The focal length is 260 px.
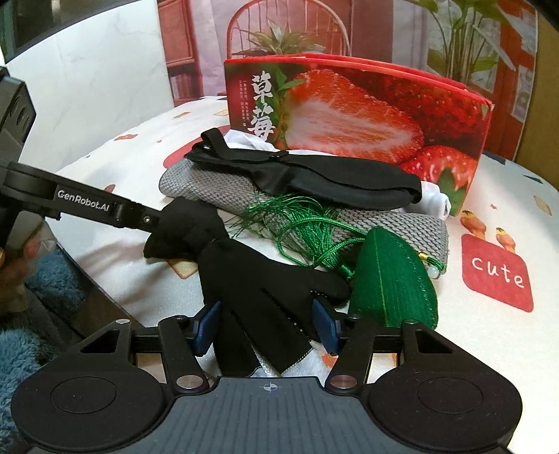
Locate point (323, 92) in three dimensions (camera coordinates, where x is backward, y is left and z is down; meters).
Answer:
(-0.226, -0.056, -0.152)

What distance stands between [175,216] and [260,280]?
97 mm

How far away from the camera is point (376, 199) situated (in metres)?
0.181

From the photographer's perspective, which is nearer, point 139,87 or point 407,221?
point 407,221

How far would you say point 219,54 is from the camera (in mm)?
698

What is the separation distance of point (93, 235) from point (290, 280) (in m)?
0.227

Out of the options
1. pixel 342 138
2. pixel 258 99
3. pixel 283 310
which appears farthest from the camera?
pixel 258 99

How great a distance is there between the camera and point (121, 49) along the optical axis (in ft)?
2.561

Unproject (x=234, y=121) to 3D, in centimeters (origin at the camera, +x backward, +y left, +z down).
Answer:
(-31.7, 4.3, -16.3)

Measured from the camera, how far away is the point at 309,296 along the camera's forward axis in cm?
15.4

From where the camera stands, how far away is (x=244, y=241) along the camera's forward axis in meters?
0.225

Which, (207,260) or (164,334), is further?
(207,260)

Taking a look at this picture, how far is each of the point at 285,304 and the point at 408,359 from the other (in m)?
0.093

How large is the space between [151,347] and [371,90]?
0.254 m

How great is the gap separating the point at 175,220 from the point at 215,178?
58 mm

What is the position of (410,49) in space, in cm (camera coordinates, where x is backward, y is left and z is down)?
(-43.0, -34.8, -47.4)

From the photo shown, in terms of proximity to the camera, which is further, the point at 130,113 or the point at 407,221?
the point at 130,113

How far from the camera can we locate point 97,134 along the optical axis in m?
0.954

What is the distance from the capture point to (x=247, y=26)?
585 mm

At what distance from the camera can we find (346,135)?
24.3 cm

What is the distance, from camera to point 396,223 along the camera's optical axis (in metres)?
0.168

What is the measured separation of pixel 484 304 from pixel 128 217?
276 mm

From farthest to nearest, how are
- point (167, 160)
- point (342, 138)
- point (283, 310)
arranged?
point (167, 160), point (342, 138), point (283, 310)
